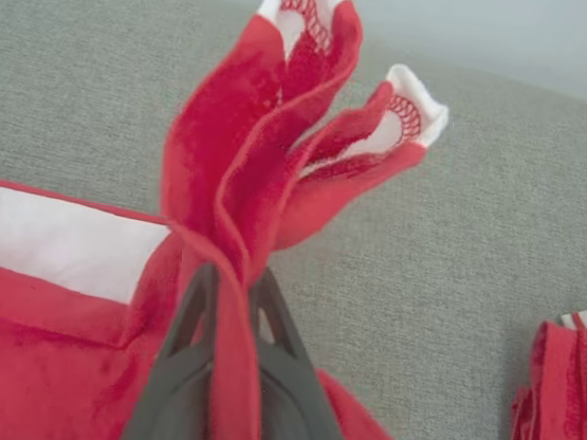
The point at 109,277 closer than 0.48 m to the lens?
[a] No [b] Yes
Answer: b
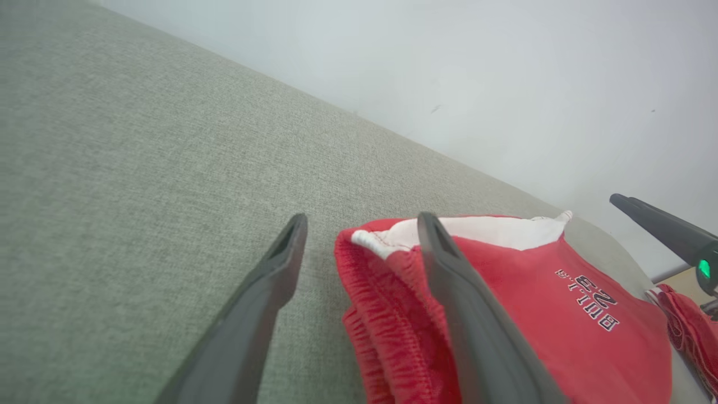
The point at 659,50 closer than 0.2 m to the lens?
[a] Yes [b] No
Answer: b
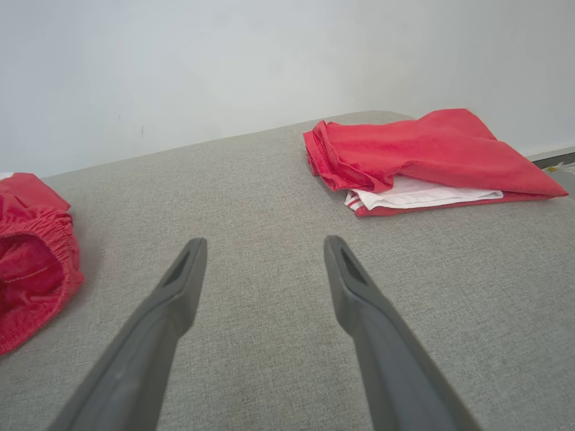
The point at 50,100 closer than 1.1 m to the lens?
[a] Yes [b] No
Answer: a
